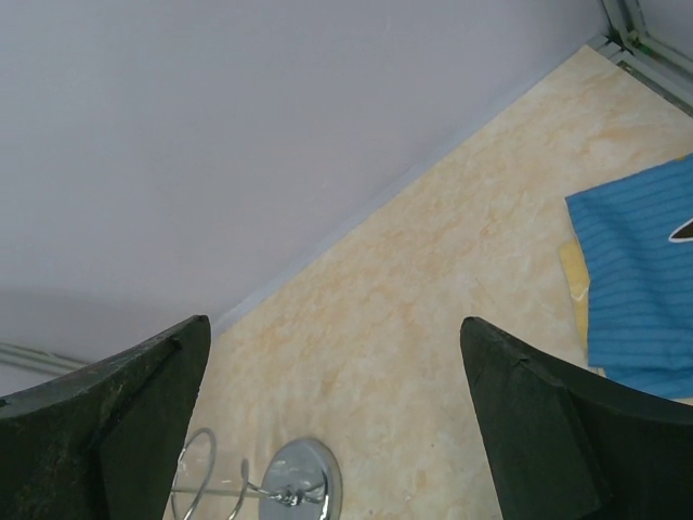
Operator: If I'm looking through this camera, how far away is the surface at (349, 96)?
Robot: Its depth is about 60.5 cm.
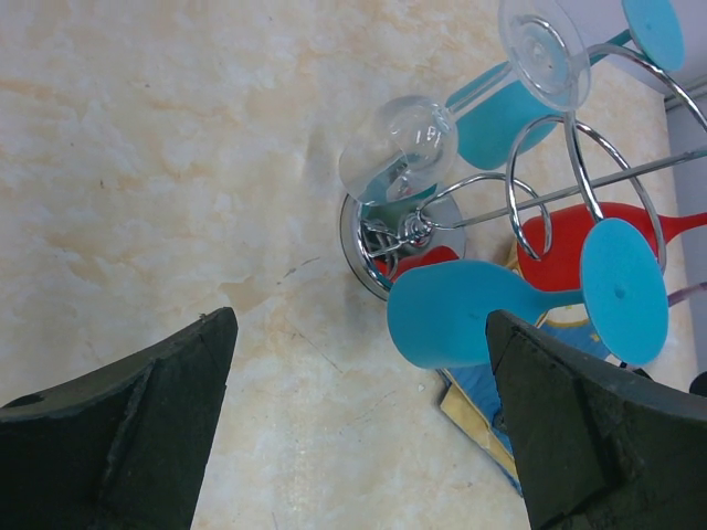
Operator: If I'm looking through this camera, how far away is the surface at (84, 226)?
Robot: Its depth is about 30.9 cm.
